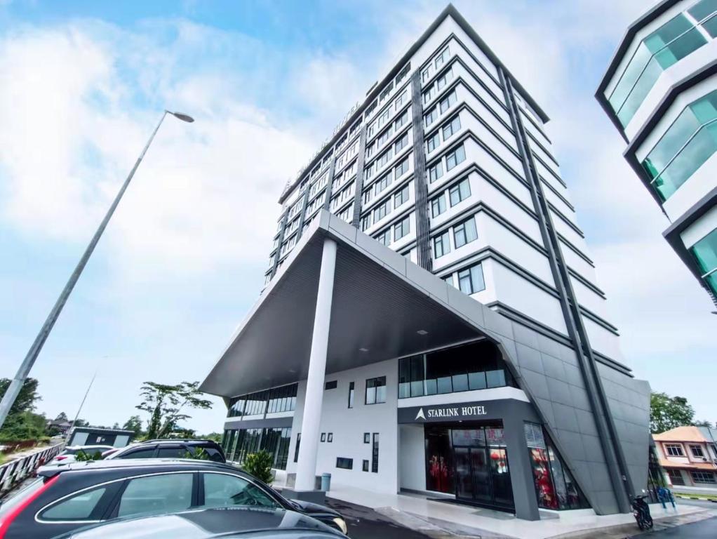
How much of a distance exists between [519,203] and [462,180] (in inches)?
176

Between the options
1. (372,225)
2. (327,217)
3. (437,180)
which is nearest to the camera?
(327,217)

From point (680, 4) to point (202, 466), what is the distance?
21.5 meters

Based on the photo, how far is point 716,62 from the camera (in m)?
11.1

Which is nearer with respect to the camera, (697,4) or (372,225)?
(697,4)

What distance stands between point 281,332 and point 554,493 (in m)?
14.0

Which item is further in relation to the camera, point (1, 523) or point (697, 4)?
point (697, 4)

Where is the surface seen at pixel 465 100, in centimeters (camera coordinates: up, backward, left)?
(1151, -2306, -730)

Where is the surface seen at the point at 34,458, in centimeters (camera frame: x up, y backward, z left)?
(-883, -1580, 1513)

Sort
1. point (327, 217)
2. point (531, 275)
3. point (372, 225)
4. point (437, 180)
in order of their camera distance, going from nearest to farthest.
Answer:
point (327, 217) → point (531, 275) → point (437, 180) → point (372, 225)

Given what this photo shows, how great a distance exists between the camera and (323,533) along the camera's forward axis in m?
2.49

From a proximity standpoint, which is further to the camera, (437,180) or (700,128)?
(437,180)

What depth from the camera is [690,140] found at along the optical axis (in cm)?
1182

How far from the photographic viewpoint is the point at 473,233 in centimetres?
1883

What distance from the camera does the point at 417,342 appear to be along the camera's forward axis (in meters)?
17.7

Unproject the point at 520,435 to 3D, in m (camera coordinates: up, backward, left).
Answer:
(-6.53, -13.30, -6.39)

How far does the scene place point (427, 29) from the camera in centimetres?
3073

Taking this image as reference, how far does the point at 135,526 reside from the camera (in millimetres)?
2088

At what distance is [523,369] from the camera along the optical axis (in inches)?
583

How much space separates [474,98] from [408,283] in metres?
18.8

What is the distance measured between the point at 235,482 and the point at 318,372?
6.01 m

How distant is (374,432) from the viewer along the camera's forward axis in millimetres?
19312

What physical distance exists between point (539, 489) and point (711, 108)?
14762 millimetres
